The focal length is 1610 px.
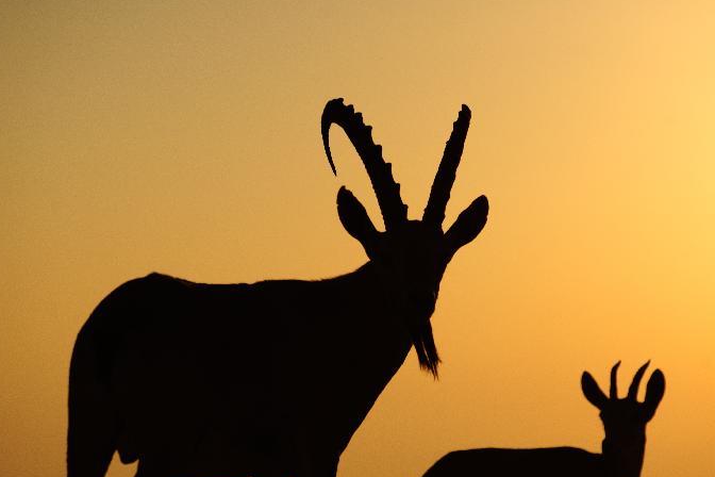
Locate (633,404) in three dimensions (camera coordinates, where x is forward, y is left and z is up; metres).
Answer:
(20.04, -3.44, -2.06)

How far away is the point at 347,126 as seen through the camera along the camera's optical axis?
13721mm

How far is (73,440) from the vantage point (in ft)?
35.6

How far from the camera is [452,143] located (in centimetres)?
1340

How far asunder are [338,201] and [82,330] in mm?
2340

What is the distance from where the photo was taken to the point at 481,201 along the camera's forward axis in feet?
43.2

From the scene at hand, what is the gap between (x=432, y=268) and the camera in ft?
39.6

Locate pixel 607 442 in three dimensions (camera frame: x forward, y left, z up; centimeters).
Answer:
(1943, -302, -246)

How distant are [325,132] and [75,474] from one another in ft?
14.6

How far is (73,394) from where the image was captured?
11.0 meters

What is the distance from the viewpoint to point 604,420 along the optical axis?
20.0 m

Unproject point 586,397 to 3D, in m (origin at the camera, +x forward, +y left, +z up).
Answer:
(21.07, -3.00, -2.08)

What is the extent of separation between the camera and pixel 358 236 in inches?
493

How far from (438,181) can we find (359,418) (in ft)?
7.68

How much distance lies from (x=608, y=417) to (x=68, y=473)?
34.6ft

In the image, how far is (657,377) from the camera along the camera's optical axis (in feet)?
67.6

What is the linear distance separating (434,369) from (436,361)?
8 centimetres
